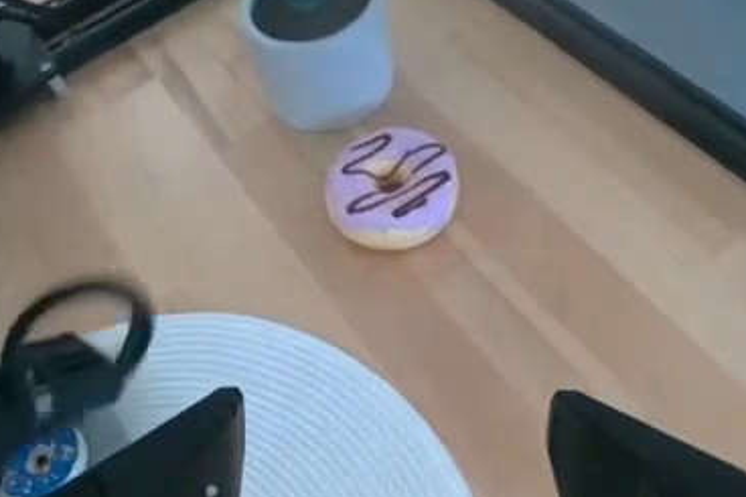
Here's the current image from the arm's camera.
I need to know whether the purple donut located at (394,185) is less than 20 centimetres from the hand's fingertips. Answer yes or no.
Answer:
No.
